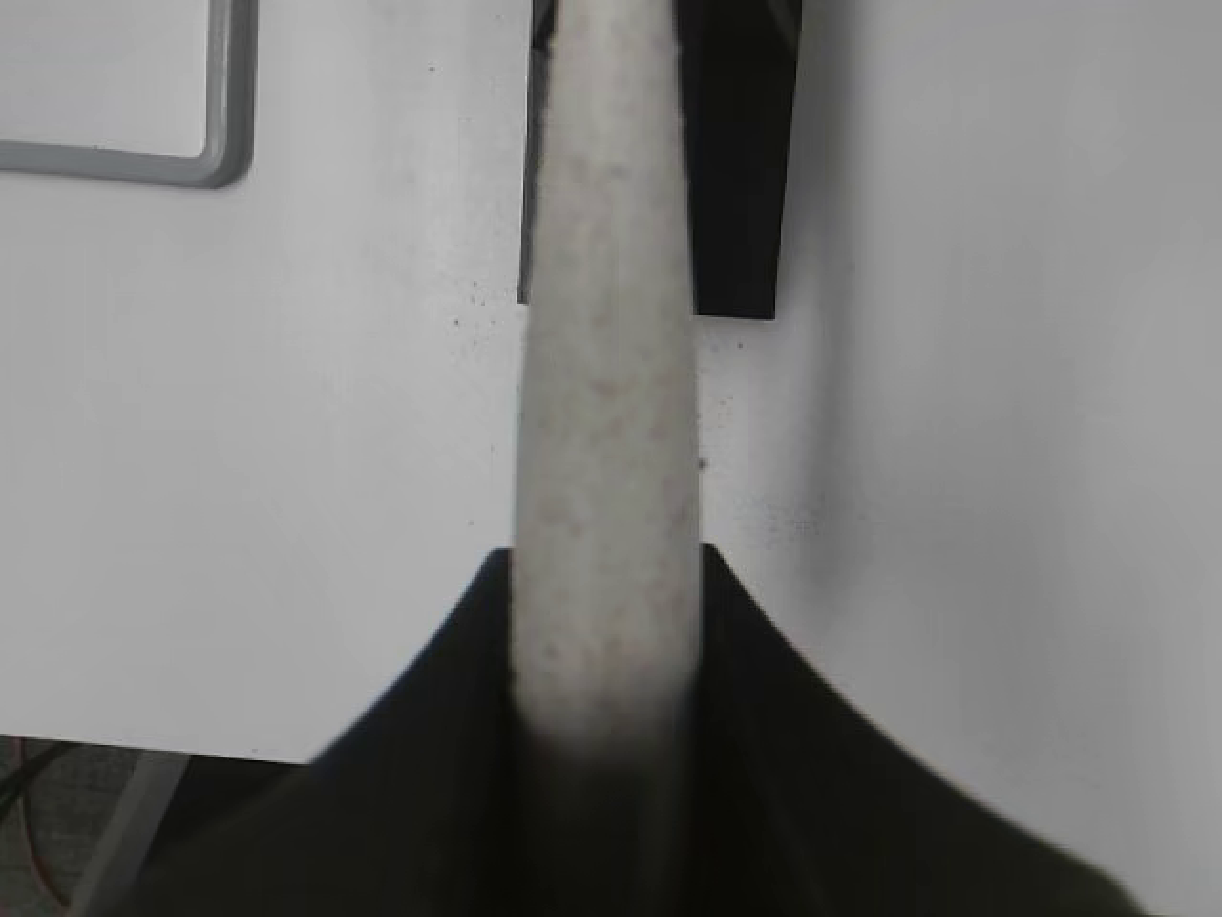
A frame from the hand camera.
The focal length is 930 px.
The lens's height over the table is 29 cm.
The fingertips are 18 cm off the table.
